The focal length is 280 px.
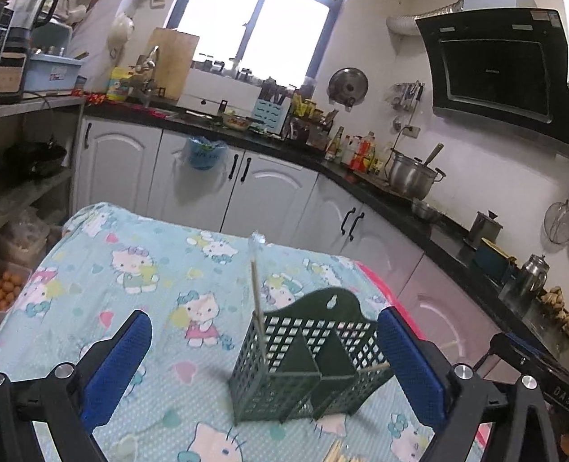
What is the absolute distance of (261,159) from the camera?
1.335 m

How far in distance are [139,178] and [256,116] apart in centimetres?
89.2

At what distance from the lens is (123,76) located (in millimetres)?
1278

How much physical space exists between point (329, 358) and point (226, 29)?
6.625 feet

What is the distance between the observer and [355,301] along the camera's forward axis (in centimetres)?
31.4

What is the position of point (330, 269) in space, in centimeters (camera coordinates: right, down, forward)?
(11.9, 9.7, 70.4)

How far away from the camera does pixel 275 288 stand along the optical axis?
1.756 feet

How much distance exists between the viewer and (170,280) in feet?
1.447

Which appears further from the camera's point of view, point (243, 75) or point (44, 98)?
point (243, 75)

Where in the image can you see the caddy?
(305, 370)

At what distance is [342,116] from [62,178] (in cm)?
179.8

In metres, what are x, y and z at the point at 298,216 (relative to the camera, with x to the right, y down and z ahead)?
(0.077, -0.082, 1.521)

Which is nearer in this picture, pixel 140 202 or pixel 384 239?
pixel 384 239

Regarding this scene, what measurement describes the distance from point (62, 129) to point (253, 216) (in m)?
1.107

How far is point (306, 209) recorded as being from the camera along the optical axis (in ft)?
4.944

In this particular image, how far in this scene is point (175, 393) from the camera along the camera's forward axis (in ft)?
0.855

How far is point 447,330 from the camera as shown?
1.984 feet

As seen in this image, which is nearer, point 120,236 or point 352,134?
point 120,236
